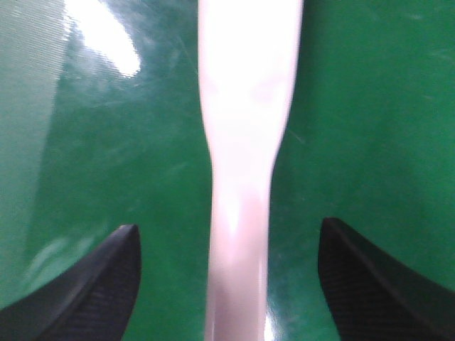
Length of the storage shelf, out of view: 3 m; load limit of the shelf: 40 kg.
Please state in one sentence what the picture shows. The picture shows a pale, elongated object on a dark green surface, seen between two dark gripper fingers.
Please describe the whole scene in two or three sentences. A long, pale pinkish-white object, wider at the top and narrower towards the bottom, lies on a dark green, slightly glossy surface. Two dark, blurred gripper fingers are visible at the lower left and lower right. Bright reflections appear on the surface near the upper left and at the bottom.
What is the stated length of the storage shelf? The stated length of the storage shelf is 3 m.
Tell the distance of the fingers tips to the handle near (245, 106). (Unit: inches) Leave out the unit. 2.2
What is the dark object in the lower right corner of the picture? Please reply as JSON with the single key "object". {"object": "gripper finger"}
